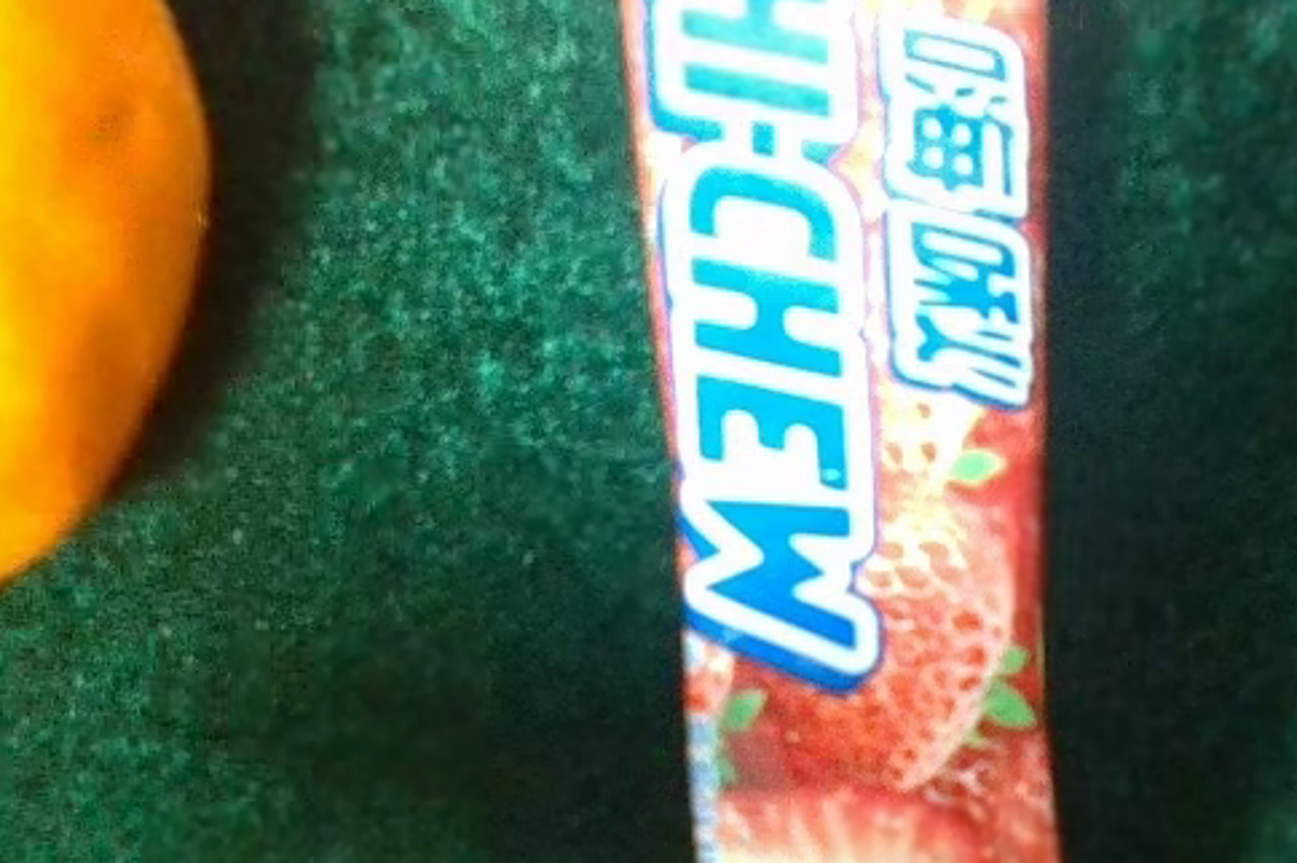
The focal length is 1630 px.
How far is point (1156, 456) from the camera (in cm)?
12.8
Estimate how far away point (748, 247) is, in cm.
10.9
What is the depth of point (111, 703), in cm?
13.5
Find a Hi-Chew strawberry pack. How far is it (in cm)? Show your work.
Position in the image: (842, 138)
Opposite edges: (684, 593), (1038, 580)
Apparent size = sqrt((1038 - 684)^2 + (593 - 580)^2) = 354 px
Actual size: about 2.4 cm
Distance from the camera = focal length * actual size / apparent size = 1630 * 2.4 / 354 = 11.1 cm
